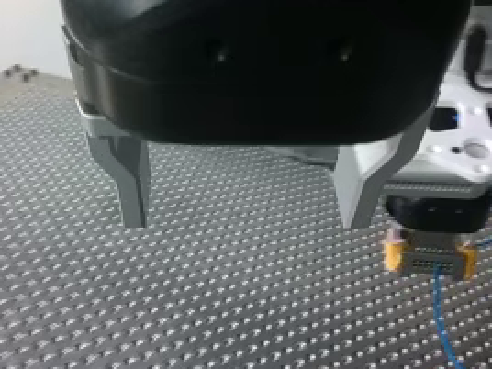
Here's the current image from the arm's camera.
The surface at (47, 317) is 0mm above the table.
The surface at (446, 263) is 113mm above the table.
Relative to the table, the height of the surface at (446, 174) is 219mm.
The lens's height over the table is 341mm.
